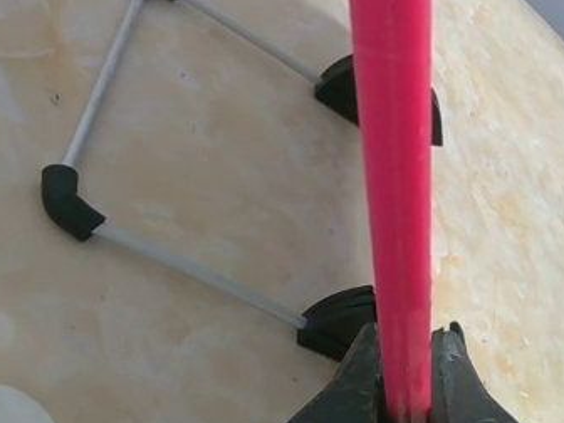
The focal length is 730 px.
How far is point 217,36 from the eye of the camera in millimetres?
358

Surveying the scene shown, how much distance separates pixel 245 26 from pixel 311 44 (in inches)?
1.83

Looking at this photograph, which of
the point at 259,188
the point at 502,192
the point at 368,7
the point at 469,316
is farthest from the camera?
the point at 502,192

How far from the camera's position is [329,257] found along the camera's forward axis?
0.32 metres

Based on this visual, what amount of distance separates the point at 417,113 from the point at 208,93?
264mm

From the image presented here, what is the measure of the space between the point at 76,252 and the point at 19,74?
71 millimetres

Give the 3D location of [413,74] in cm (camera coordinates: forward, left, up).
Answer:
(6.9, -1.3, 1.3)

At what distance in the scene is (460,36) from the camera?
568 mm

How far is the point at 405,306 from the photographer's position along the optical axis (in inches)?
3.55

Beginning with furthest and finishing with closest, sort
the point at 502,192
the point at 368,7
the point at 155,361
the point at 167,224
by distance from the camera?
the point at 502,192, the point at 167,224, the point at 155,361, the point at 368,7

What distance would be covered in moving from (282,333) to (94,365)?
0.07 metres

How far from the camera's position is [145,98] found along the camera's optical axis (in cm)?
30.3

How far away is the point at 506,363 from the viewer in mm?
350

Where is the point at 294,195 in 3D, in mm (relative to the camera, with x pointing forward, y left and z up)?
(323, -7, 7)

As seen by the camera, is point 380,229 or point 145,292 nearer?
point 380,229

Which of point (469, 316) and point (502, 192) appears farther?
point (502, 192)

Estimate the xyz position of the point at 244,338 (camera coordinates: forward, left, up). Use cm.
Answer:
(26.0, 1.3, -4.5)

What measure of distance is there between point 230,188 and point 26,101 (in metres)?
0.08

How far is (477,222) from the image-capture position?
0.41 metres

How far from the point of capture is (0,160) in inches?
9.68

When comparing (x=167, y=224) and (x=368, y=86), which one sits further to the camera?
(x=167, y=224)

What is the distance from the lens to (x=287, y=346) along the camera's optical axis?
27.0cm

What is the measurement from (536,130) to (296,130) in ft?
0.94
